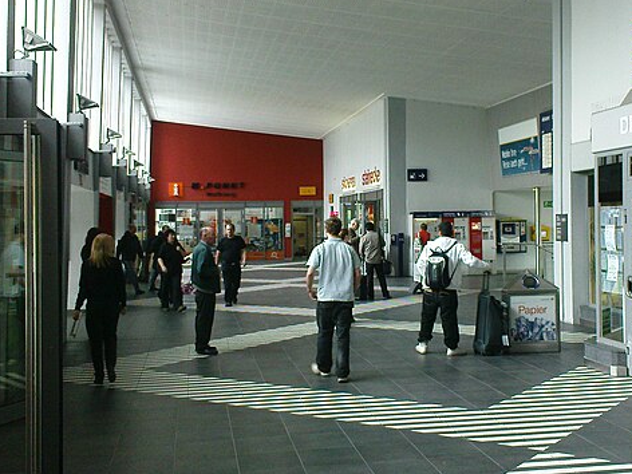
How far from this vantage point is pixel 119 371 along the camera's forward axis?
7646 mm

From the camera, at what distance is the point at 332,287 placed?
6.94 meters

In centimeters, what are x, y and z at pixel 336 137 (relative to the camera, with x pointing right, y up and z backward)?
(76, 364, -2762)

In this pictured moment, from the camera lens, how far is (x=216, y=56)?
17925 millimetres

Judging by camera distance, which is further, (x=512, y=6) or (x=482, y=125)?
(x=482, y=125)

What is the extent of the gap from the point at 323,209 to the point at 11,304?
89.3 feet

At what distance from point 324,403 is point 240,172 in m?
25.3

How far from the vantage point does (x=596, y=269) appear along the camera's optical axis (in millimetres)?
7692

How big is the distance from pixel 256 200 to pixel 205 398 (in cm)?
2496

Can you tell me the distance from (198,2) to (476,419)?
10.2 meters

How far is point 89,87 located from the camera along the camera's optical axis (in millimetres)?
14709

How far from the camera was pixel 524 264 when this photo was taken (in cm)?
2033

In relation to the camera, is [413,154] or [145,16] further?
[413,154]

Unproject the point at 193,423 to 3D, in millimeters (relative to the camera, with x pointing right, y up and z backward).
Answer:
(-884, -1350, -5568)

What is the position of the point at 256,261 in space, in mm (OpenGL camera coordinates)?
(-2348, -976, -30189)

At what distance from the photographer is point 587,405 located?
594cm

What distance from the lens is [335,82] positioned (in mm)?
18871

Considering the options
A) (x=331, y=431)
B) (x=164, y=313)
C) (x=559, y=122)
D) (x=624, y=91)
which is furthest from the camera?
(x=164, y=313)

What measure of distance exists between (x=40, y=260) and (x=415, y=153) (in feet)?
53.9

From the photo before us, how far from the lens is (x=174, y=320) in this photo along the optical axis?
11661 millimetres

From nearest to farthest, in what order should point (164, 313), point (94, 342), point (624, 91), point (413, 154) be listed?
1. point (94, 342)
2. point (624, 91)
3. point (164, 313)
4. point (413, 154)

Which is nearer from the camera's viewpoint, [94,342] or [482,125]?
[94,342]

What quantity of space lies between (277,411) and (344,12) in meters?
8.56
